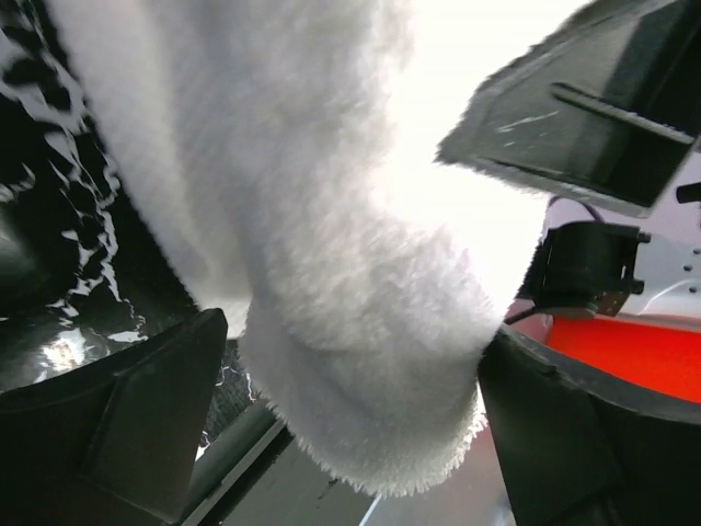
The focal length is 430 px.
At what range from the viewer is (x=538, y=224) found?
0.112 meters

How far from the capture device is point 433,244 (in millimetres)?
103

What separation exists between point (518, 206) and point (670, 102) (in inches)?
1.96

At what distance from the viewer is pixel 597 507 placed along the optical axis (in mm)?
74

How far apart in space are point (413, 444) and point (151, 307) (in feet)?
0.430

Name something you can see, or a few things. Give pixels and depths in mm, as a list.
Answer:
- towel (351, 329): 111 mm

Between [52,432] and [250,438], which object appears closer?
[52,432]

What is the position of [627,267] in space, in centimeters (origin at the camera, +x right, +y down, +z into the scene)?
(23.7, 0.1, 36.5)

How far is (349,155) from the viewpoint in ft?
0.310

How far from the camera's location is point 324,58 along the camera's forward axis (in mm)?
87

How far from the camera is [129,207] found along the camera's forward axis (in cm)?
17.9

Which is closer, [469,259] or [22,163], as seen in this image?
[469,259]

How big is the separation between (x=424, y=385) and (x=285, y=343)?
41 mm

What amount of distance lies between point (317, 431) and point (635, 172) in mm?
118

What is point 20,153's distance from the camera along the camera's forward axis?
0.484ft

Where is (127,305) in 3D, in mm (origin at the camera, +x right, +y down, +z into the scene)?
(-96, 16, 182)

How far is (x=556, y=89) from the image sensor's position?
97 mm

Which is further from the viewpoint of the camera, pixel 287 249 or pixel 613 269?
pixel 613 269
